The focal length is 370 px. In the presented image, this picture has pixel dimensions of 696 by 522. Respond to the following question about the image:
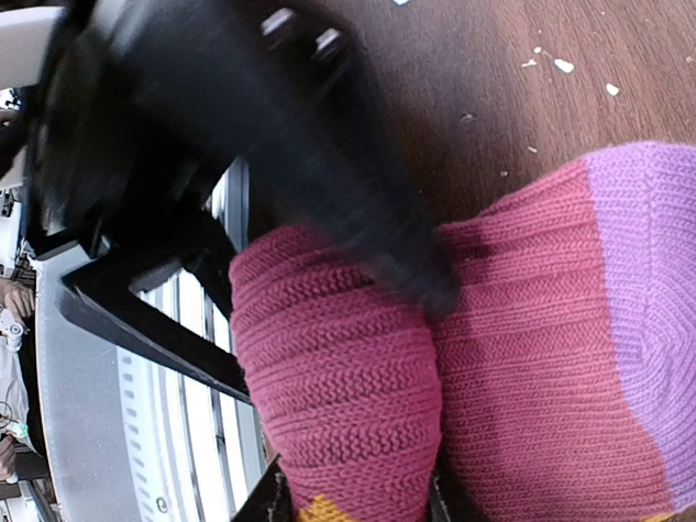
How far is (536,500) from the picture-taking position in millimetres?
66

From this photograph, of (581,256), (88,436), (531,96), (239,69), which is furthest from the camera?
(88,436)

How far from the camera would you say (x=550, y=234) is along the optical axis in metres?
0.071

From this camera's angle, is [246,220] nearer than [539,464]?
No

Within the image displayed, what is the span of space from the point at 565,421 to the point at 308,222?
0.067m

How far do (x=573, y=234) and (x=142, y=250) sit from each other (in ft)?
0.378

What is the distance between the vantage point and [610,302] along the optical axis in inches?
2.49

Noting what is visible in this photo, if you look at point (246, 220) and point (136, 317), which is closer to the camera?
point (136, 317)

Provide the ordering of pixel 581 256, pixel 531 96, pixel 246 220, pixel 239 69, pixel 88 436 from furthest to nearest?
pixel 88 436 > pixel 246 220 > pixel 531 96 > pixel 581 256 > pixel 239 69

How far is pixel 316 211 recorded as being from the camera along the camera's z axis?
0.060 metres

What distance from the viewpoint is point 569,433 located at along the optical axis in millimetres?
65

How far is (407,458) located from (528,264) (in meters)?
0.047

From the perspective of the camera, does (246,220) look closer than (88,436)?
Yes

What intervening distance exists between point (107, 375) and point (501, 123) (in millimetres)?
278

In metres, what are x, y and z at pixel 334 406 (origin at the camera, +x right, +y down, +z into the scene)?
(-0.002, 0.026, 0.063)

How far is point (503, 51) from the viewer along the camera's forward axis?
0.303ft

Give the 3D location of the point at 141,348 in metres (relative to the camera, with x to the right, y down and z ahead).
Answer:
(-0.058, 0.025, 0.092)

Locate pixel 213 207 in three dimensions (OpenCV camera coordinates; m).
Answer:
(-0.061, -0.024, 0.162)

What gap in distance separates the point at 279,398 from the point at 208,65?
6.0 centimetres

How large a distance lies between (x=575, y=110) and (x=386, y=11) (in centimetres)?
8.0

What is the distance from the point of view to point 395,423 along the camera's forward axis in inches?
2.45

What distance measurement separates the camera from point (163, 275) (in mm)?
110

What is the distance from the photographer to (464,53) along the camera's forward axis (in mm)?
99
